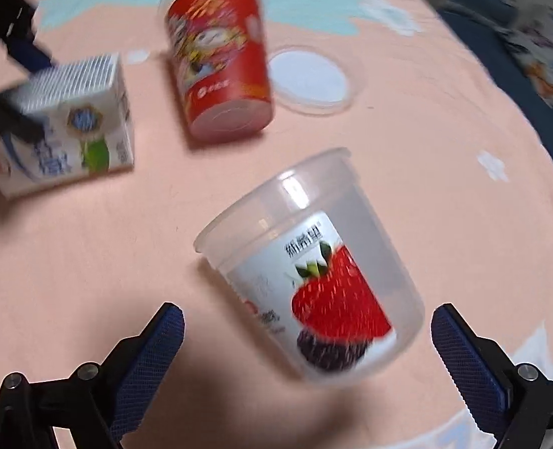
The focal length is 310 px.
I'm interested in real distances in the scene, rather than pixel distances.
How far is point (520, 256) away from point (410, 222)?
133 millimetres

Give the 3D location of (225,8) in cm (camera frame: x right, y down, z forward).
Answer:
(-3.4, -13.1, 15.3)

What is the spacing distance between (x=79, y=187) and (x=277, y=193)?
14.5cm

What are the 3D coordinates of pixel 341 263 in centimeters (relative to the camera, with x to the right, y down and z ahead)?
(2.2, 1.4, 10.3)

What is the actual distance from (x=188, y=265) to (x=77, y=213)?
0.080m

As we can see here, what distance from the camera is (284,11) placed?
271 mm

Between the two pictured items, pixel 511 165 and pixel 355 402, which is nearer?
pixel 355 402

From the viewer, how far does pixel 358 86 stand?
0.244 meters

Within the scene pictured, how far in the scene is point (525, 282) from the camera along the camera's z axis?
0.692ft

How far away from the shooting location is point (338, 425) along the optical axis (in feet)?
0.493

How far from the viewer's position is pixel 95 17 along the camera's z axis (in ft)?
0.741

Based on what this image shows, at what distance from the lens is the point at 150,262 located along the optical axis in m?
0.164

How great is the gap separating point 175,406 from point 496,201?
0.301m

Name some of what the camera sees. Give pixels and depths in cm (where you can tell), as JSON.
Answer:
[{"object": "yogurt cup", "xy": [315, 267], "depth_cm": 10.3}, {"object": "clear plastic lid", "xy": [309, 78]}]

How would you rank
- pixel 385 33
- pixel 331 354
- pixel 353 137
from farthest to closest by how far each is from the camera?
pixel 385 33 > pixel 353 137 > pixel 331 354

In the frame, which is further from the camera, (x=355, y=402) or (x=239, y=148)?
(x=239, y=148)

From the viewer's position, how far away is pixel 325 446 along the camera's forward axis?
0.145 meters

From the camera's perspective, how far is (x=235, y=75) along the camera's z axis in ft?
0.497
